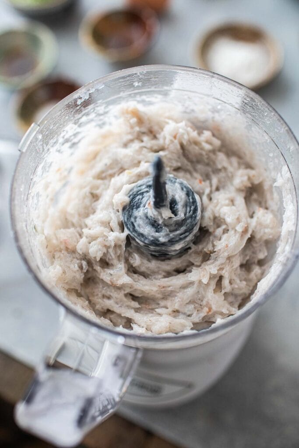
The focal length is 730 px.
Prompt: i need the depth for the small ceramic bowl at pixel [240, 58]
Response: Around 0.708 metres.

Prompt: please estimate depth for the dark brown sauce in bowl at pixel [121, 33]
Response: Around 0.733 metres.

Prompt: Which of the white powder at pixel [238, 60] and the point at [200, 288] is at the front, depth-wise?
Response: The point at [200, 288].

